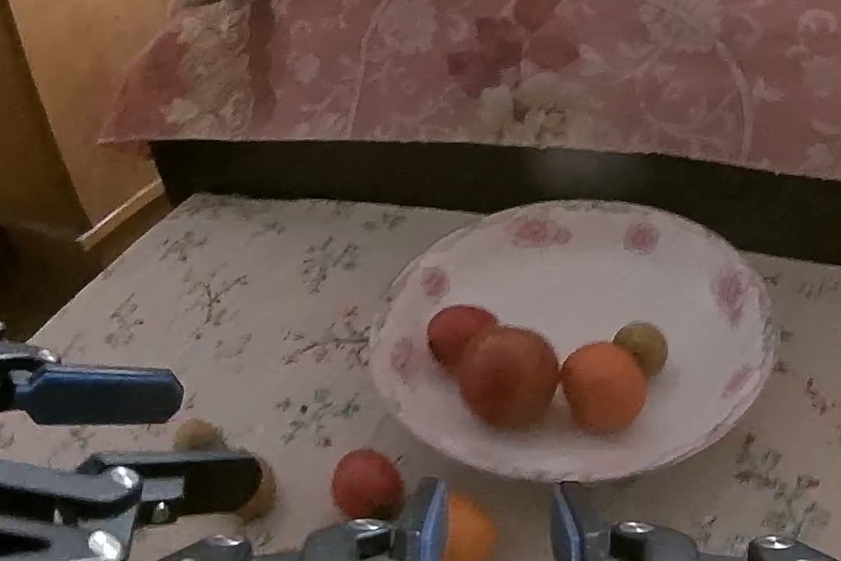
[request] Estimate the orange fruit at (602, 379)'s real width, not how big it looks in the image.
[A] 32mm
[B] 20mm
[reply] A
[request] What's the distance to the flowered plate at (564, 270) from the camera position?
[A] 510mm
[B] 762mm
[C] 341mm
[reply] C
